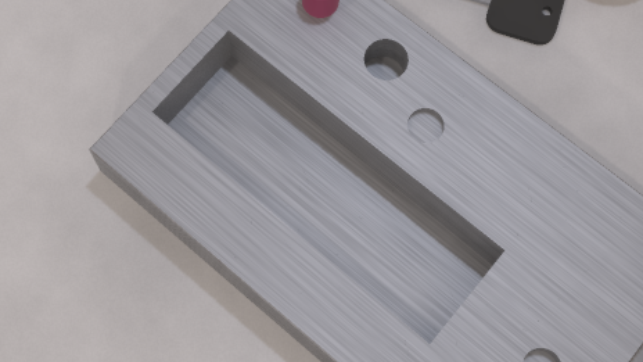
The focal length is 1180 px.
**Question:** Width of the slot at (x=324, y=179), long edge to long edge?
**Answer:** ~0.042 m.

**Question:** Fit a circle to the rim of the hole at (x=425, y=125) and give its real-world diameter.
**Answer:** ~0.013 m.

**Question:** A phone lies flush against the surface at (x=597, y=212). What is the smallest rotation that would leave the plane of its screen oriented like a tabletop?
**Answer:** ~0°.

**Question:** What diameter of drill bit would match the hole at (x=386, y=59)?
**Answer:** ~0.016 m.

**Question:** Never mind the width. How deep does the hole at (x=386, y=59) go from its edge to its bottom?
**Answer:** ~0.018 m.

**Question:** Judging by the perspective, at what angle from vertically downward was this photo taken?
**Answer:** ~16°.

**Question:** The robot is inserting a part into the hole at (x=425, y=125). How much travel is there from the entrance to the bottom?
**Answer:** ~0.004 m.

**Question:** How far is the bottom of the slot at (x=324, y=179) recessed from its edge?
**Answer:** ~0.026 m.

